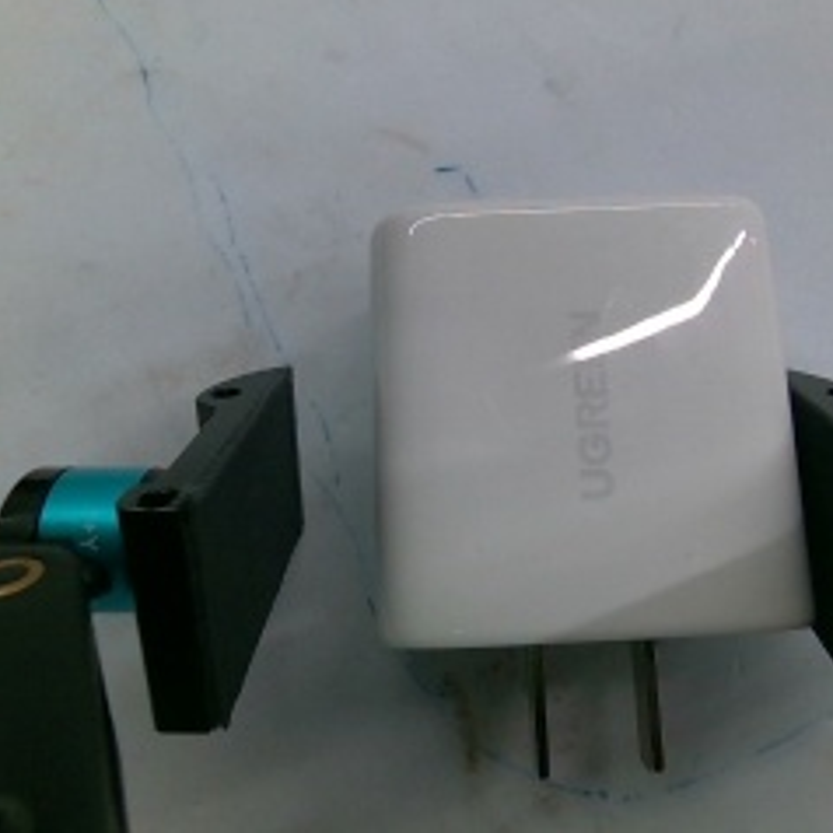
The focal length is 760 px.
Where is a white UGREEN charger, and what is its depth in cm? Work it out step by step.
Pixel: (589, 519)
Opposite edges: (577, 205), (596, 639)
Size in pixels = √((596 − 577)² + (639 − 205)²) = 434 px
Actual size ≈ 4.6 cm
Depth = focal length × actual size / size in pixels = 760 × 4.6 / 434 = 8.1 cm
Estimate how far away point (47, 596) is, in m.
0.06
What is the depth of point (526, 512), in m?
0.08
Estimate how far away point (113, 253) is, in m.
0.11
